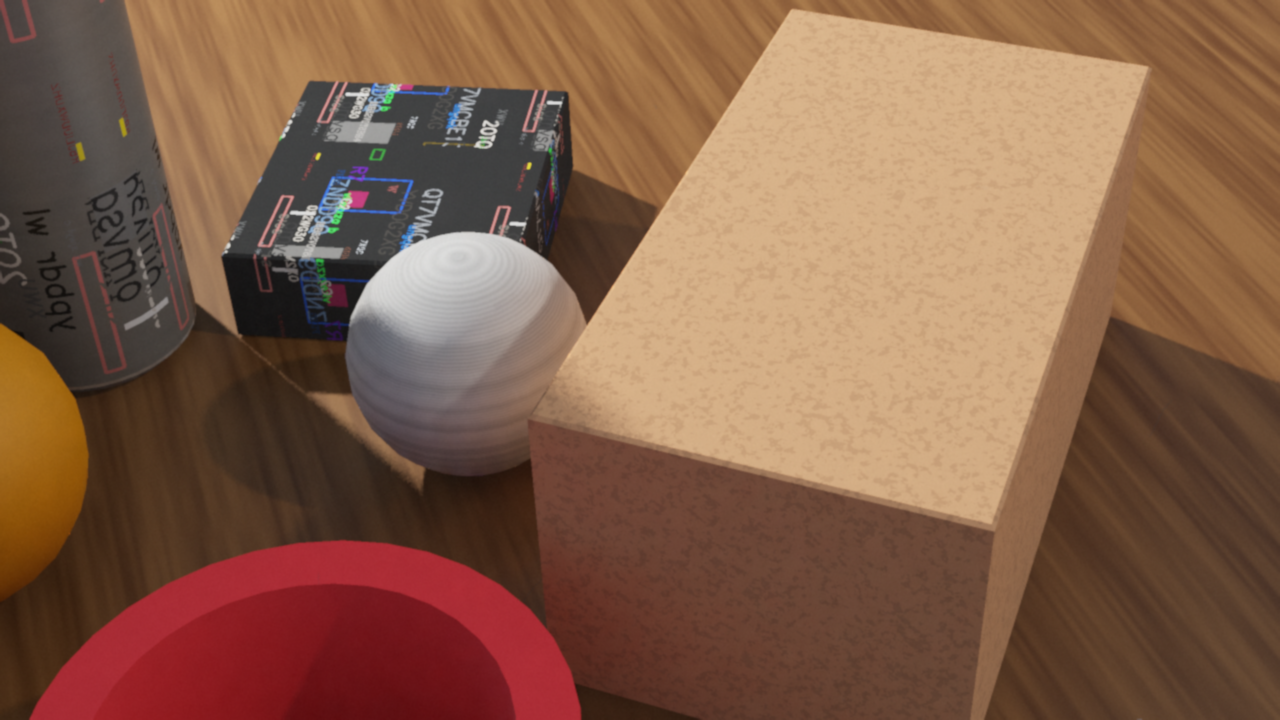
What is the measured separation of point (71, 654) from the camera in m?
0.404

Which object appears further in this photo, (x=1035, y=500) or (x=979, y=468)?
(x=1035, y=500)

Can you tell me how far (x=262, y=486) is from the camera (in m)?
0.443

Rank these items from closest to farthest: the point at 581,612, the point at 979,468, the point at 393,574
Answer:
the point at 979,468 < the point at 393,574 < the point at 581,612

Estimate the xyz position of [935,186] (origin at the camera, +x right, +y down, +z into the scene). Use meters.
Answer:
(0.064, -0.037, 0.399)

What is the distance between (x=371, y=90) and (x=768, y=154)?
0.526 feet

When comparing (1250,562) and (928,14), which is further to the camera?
(928,14)

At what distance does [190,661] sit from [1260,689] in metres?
0.217

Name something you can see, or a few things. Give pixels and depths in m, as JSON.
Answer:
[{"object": "ball", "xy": [460, 350], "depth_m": 0.405}]

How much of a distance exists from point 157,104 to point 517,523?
223 millimetres

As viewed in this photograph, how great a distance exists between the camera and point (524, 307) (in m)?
0.411

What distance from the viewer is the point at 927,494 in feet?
1.072

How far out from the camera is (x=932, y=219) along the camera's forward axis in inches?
15.35

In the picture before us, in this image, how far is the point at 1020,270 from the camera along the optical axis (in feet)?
1.232

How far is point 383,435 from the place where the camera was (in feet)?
1.388

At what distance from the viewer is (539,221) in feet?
1.610

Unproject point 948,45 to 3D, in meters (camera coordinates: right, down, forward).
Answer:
(0.074, -0.075, 0.444)

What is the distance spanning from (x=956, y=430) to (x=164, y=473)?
0.669 ft
